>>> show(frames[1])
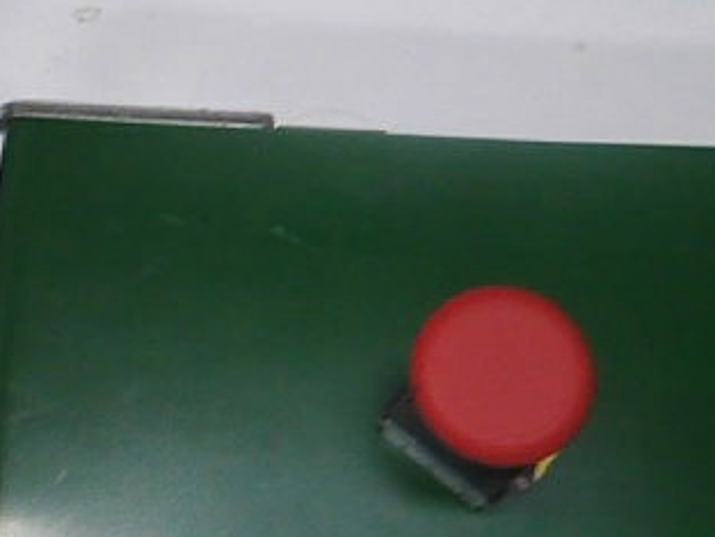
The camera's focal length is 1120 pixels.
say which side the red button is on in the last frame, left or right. right
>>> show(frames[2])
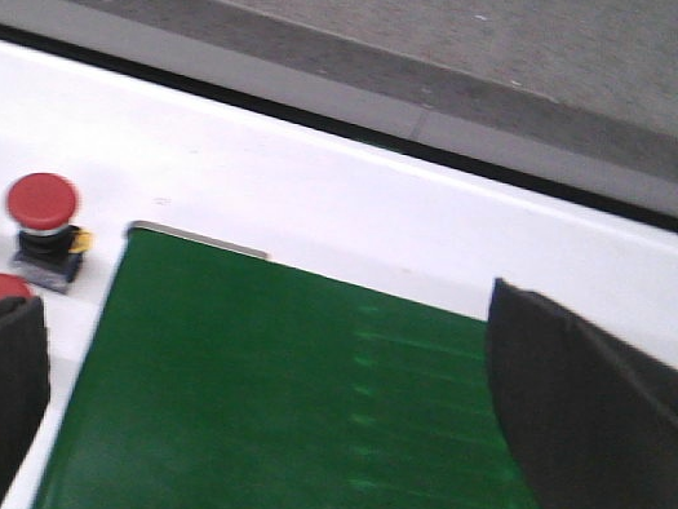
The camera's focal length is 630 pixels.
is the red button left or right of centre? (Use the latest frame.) left
